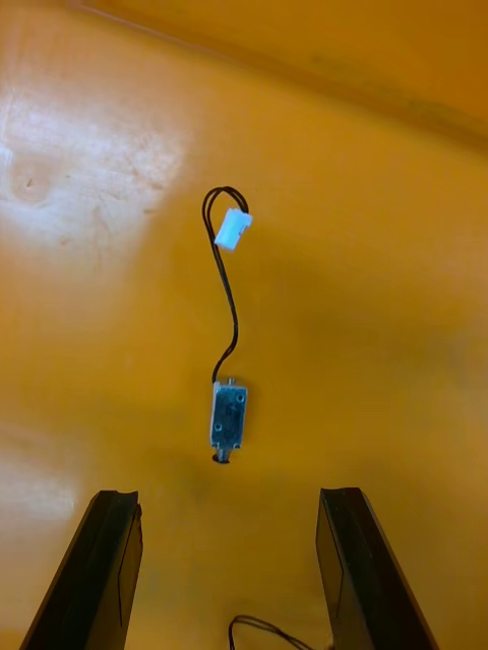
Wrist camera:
Input: So how far away from us is point column 294, row 587 in this picture? I need it in millimetres. Format: JSON
Output: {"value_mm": 149}
Input: Estimate the distance between the camera and point column 238, row 563. I need it in millimetres. Format: JSON
Output: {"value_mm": 147}
Input: Find the depth of point column 422, row 150. I need it in millimetres. Format: JSON
Output: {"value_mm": 129}
